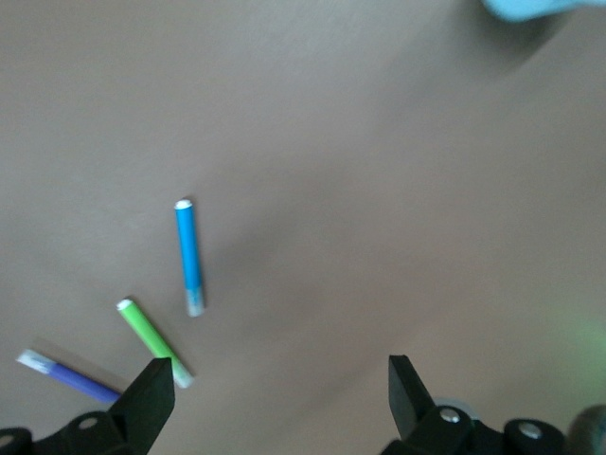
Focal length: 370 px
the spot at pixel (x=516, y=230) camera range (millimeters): 408
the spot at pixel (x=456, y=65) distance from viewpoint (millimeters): 346
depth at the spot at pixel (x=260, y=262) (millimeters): 406
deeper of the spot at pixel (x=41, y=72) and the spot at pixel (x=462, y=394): spot at pixel (x=462, y=394)
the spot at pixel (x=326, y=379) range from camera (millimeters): 467
